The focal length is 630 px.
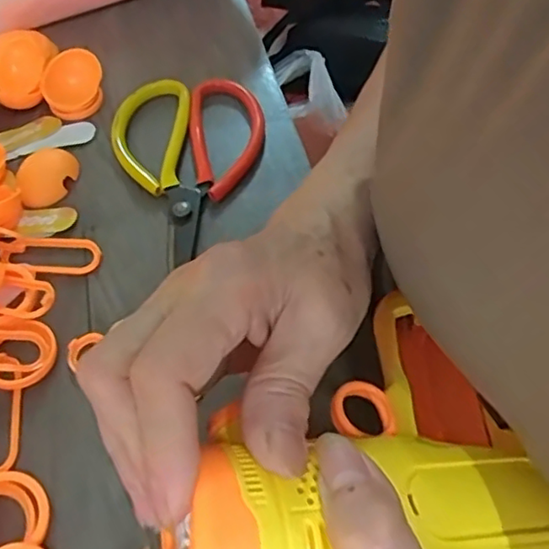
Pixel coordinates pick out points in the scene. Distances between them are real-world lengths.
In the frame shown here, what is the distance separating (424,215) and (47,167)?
0.791 feet

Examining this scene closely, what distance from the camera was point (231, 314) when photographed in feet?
0.63

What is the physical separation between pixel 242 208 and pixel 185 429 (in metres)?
0.18

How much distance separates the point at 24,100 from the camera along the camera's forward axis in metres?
0.38

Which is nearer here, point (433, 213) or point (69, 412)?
point (433, 213)

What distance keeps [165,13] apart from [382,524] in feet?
1.28

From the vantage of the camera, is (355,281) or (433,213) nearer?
(433,213)

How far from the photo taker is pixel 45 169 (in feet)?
1.16

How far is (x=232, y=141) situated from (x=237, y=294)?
18.6cm

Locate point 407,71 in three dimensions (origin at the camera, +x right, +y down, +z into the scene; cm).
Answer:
(4.4, -6.7, 20.6)

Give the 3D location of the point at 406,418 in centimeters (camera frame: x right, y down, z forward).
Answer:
(4.6, 5.0, 24.2)

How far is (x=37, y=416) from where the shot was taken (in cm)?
28.1

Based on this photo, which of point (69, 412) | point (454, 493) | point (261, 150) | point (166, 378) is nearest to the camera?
point (166, 378)

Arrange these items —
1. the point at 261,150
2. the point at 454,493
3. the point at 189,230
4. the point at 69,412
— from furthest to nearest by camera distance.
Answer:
the point at 261,150, the point at 189,230, the point at 69,412, the point at 454,493

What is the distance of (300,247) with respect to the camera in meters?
0.21

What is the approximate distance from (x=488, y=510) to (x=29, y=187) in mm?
274

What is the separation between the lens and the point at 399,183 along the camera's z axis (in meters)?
0.21

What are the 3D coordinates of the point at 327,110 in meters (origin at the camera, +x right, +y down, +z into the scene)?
(0.048, -0.148, 0.555)

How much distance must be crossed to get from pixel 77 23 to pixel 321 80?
234 millimetres

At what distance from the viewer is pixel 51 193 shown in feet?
1.14

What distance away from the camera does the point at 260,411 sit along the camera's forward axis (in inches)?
7.69

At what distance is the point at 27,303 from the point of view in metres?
0.30

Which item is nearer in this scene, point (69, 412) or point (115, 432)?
point (115, 432)
